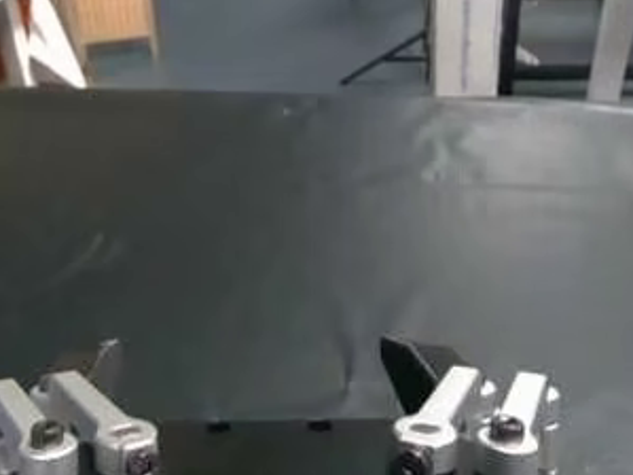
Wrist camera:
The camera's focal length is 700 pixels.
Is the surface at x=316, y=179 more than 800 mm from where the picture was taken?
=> No
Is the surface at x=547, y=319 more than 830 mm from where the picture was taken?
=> No
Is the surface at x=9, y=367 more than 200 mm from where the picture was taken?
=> Yes
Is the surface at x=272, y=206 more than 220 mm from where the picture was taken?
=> Yes
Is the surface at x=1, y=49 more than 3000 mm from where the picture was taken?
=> No
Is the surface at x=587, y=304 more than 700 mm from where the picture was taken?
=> No
